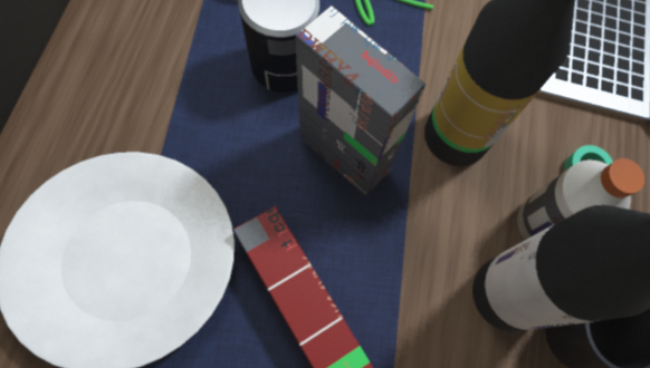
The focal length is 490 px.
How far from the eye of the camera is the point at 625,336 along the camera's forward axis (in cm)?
44.9

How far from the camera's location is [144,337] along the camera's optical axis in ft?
1.491

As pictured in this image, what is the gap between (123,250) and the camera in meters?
0.488

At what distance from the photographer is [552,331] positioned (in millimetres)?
459

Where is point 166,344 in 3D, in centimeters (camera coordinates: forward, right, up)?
(44.4, -13.5, -13.9)

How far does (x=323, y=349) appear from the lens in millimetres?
429

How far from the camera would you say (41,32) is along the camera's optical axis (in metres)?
0.825

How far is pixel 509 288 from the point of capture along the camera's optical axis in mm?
392

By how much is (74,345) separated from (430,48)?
473 mm

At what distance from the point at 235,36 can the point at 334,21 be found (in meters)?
0.238

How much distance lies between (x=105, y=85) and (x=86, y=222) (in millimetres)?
152

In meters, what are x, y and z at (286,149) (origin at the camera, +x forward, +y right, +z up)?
(0.531, -0.039, 0.036)

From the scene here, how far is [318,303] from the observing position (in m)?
0.441
